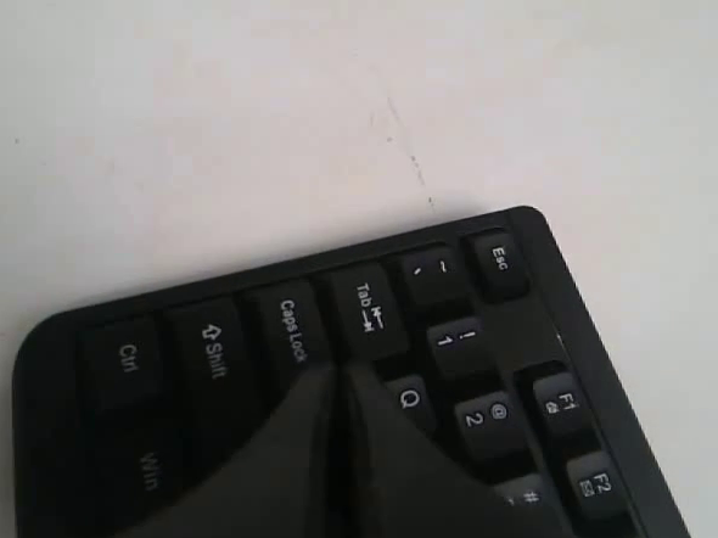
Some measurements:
- forward fingertip travel left to the keyboard near [140, 390]: 1.5 cm
- the keyboard near [140, 390] lateral side relative to the gripper: left
